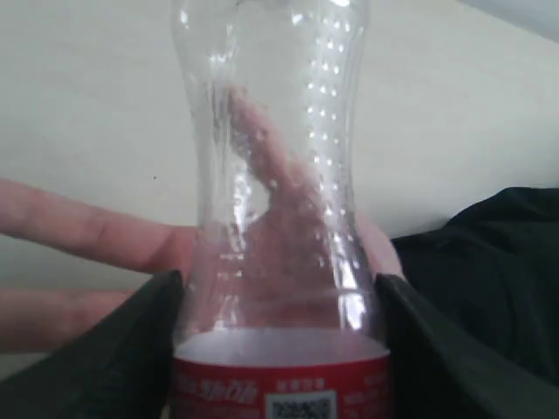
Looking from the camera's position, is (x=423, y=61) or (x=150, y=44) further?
(x=423, y=61)

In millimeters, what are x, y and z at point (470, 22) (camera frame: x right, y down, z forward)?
(216, -189, 488)

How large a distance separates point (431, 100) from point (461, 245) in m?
0.210

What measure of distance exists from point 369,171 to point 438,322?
0.781 feet

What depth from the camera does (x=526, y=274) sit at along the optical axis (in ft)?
0.691

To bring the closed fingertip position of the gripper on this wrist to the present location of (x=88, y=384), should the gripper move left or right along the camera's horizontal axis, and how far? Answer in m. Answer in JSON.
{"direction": "left", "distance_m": 0.030}

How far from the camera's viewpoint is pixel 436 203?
1.118ft

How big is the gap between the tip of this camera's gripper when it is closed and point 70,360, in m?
0.059

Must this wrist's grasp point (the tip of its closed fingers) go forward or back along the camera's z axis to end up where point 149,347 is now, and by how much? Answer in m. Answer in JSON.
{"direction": "back", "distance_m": 0.027}

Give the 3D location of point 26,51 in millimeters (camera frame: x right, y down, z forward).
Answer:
(-139, -76, 240)

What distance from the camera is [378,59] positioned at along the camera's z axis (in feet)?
1.257

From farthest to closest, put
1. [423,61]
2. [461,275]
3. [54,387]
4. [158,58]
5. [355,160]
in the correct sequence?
[423,61] > [355,160] > [158,58] > [461,275] > [54,387]

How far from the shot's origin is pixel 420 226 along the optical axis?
32.3 centimetres

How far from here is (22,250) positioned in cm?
20.0

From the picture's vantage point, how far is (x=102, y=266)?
21.3cm

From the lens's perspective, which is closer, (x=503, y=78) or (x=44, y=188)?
(x=44, y=188)

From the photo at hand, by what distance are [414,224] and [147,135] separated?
0.200 metres

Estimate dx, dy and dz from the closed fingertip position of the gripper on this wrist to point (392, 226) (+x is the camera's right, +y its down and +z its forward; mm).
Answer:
(81, -6, 191)

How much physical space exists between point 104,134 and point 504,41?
470 mm

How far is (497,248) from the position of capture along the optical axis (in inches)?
8.70

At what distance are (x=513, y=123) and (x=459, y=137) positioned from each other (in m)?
0.092

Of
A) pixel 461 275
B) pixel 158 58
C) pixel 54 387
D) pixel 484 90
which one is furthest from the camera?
pixel 484 90

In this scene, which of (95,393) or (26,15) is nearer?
(95,393)

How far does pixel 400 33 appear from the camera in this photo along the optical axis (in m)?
0.415

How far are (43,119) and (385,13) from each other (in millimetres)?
324

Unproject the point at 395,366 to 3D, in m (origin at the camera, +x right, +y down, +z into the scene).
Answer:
(0.027, 0.041, 0.100)

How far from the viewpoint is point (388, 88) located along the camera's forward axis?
1.223 ft
